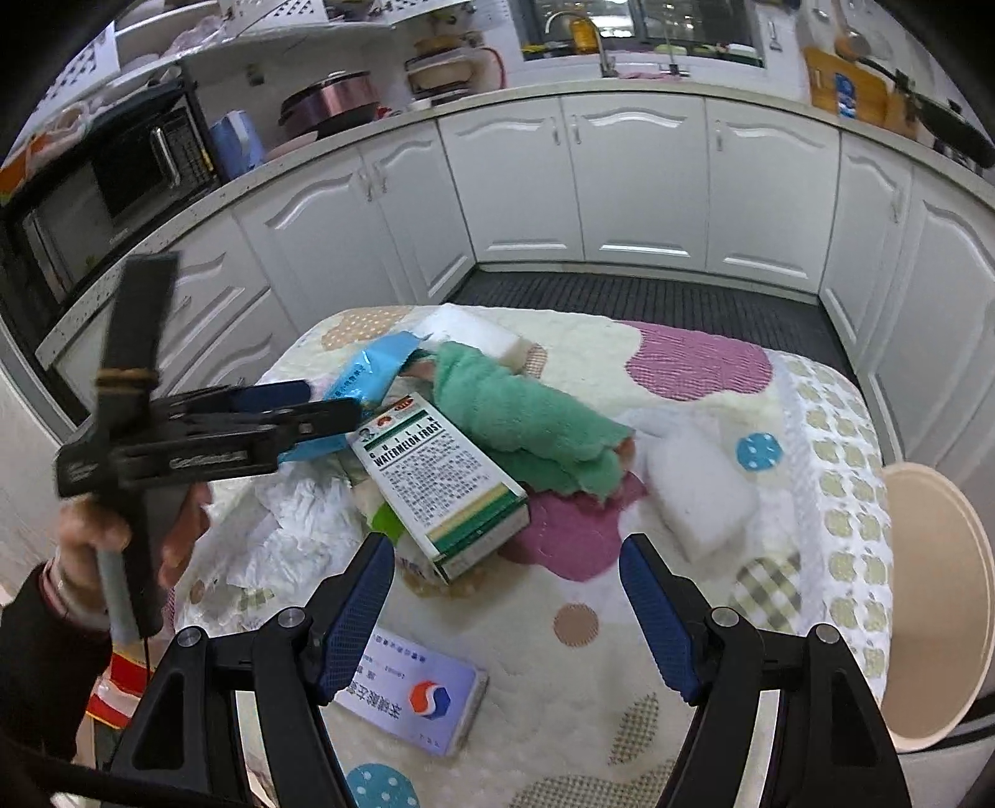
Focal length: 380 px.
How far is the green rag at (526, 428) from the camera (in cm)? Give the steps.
True size ≈ 13.2 cm
Edges: (406, 363), (622, 481)
Apparent size = √((622 - 406)² + (481 - 363)²) = 246 px
Distance = focal length × true size / apparent size = 380 × 13.2 / 246 = 20.4 cm
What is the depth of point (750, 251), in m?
1.00
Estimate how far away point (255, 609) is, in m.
0.19
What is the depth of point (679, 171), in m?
0.89
